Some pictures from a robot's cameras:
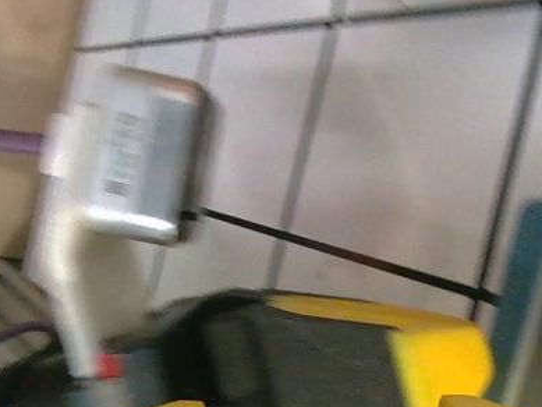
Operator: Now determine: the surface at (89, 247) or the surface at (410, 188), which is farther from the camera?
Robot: the surface at (410, 188)
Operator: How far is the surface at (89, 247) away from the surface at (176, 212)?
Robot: 0.029 m
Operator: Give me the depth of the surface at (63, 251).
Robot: 0.147 m
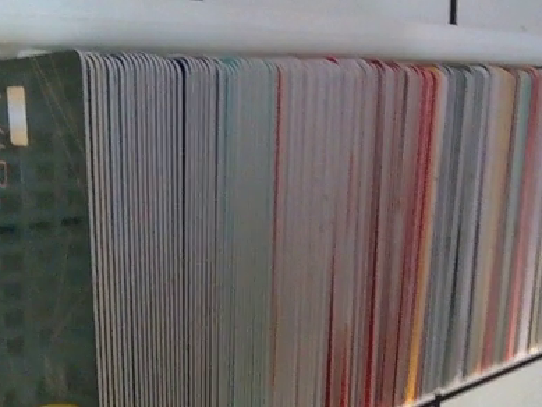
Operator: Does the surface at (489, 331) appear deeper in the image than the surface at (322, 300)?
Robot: yes
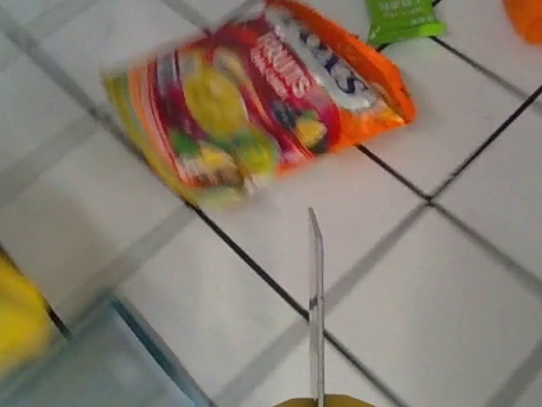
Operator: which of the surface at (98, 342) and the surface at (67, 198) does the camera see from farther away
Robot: the surface at (67, 198)
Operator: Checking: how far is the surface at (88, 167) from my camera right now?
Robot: 0.358 m
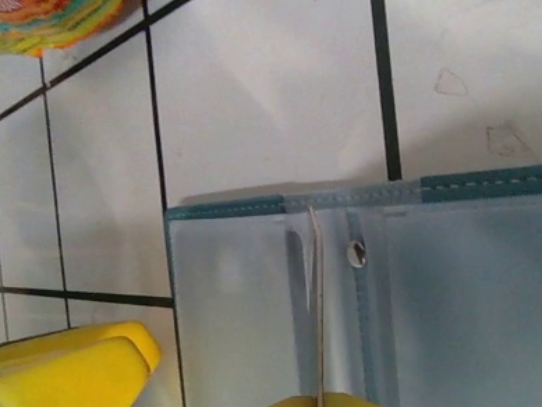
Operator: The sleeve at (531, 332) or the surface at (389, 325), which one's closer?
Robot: the sleeve at (531, 332)
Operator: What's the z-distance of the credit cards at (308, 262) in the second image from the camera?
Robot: 0.113 m
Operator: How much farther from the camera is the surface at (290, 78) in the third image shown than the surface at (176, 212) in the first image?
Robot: 0.173 m
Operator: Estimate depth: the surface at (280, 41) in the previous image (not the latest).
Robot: 0.330 m
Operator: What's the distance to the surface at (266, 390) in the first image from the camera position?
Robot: 0.129 m
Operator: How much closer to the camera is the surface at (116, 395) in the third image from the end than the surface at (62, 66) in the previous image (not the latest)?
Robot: 0.304 m
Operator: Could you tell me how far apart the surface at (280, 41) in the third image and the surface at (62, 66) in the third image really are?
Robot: 0.169 m
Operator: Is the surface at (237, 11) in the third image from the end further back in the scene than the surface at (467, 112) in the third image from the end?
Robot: yes
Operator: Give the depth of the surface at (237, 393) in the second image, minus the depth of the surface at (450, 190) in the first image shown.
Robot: -0.083 m
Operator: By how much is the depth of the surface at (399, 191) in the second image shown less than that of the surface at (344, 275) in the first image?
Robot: 0.098 m
